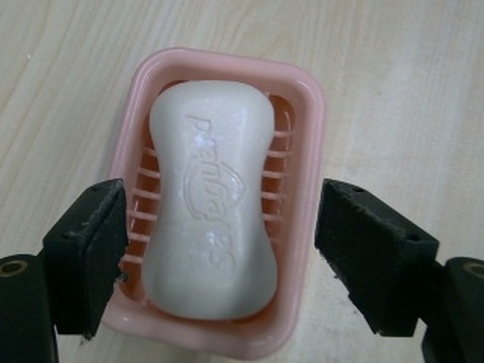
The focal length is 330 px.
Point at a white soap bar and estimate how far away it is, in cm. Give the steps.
Position in the image: (210, 262)
Endpoints: (209, 80), (209, 318)
Span in the image = 318 - 80 = 238 px
Physical span: about 9.0 cm
Distance from the camera = focal length * physical span / span in the image = 330 * 9.0 / 238 = 12.5 cm
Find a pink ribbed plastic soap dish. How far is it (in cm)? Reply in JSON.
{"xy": [248, 338], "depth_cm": 12.3}
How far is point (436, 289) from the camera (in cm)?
6.7
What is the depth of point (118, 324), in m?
0.13
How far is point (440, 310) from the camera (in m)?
0.07
